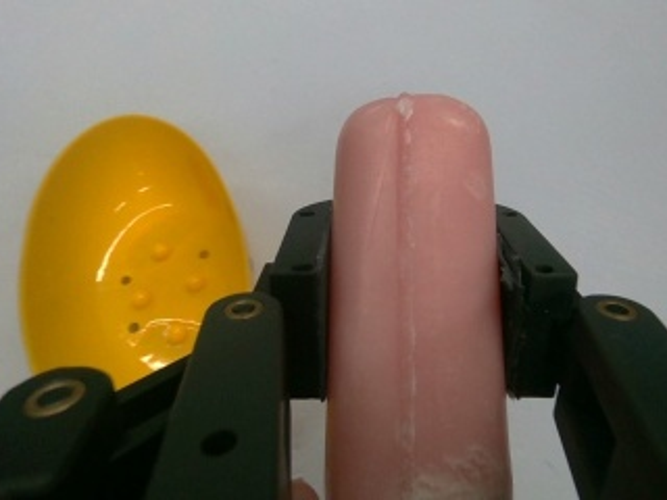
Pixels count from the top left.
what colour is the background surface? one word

White

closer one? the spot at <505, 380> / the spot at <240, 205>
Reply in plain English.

The spot at <505, 380> is closest.

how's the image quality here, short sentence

It's a bit soft and grainy, but evenly lit enough to see everything clearly.

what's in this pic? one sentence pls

A dark gripper is holding a long pink rounded bar, with a shiny yellow oval dish with small holes and bumps to its left.

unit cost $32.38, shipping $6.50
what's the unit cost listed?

$32.38 per unit

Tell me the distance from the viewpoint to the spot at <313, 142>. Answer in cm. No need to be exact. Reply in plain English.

Close to 25 cm.

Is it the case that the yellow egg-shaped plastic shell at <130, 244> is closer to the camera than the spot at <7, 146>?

Yes

